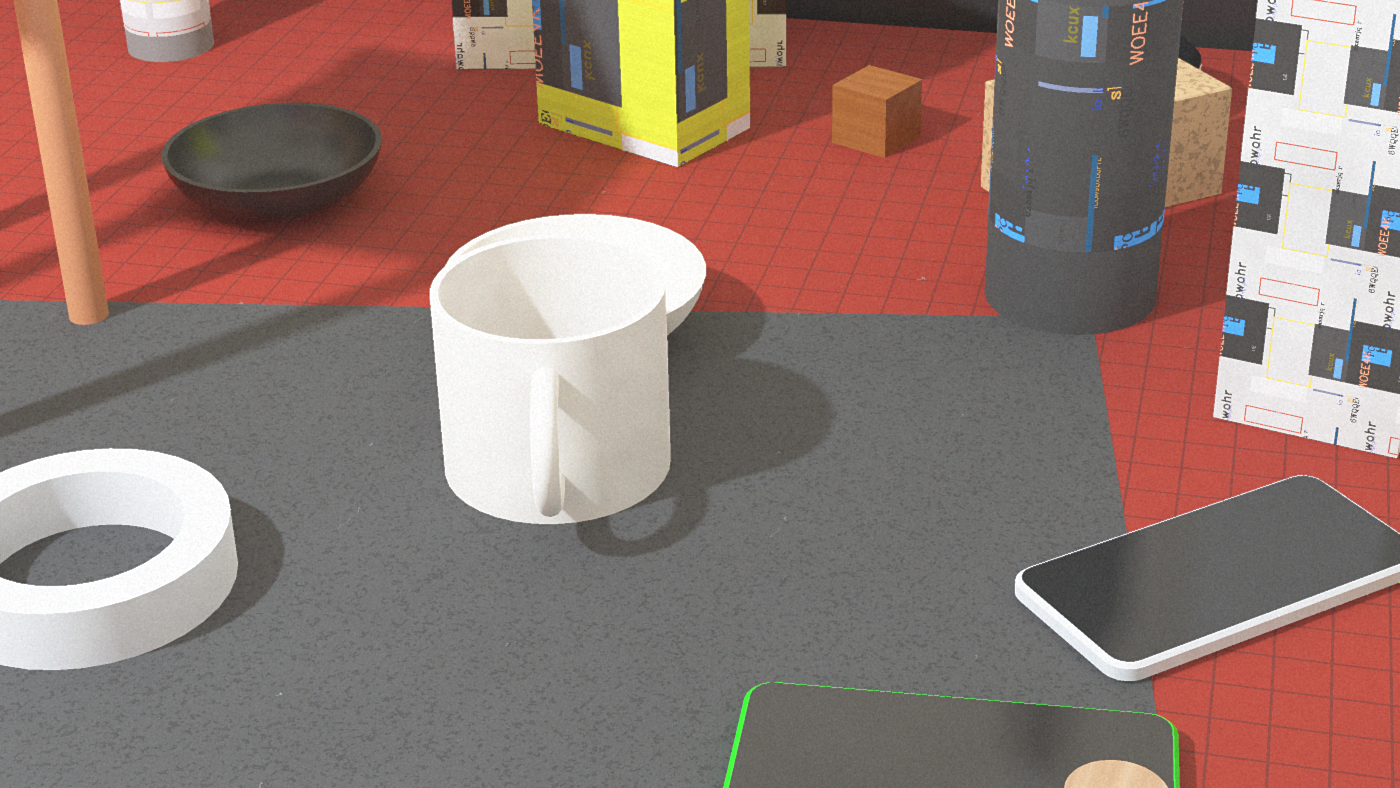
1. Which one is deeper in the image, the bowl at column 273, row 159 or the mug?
bowl
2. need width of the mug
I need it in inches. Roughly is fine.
3
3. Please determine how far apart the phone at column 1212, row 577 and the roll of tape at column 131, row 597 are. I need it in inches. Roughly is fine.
15
